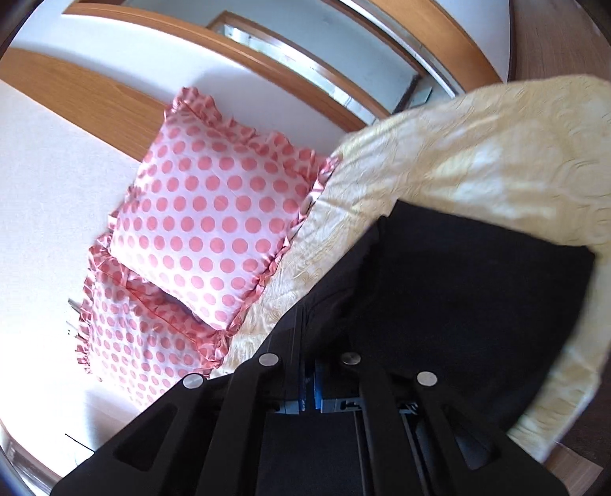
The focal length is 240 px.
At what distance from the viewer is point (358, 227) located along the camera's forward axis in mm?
263

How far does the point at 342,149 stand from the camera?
0.428 m

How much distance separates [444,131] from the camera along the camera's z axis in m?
0.199

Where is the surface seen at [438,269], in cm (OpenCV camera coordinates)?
(8.7, 1.4, 14.2)

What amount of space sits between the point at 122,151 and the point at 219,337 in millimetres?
541

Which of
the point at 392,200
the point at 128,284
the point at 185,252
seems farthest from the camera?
the point at 128,284

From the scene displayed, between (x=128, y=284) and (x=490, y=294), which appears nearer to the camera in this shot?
(x=490, y=294)

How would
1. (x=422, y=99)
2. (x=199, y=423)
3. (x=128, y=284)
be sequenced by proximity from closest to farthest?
(x=199, y=423) < (x=128, y=284) < (x=422, y=99)

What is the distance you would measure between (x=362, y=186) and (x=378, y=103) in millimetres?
2291

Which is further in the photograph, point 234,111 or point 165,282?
point 234,111

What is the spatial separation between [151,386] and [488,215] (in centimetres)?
77.5

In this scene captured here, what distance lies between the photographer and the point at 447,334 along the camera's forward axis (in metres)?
0.115

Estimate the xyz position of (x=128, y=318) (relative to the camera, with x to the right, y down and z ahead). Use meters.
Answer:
(-0.457, 0.182, 0.488)

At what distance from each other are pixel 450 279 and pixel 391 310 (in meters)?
0.047

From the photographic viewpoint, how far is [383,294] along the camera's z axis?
0.170 m

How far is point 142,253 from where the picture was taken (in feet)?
1.416

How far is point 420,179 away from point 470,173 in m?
0.056

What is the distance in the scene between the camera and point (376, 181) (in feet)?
0.894

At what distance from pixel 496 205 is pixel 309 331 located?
0.140 metres

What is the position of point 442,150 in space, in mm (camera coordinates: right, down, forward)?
(130, -93, 192)

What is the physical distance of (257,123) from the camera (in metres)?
0.555

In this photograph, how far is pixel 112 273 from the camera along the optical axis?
49.5 cm
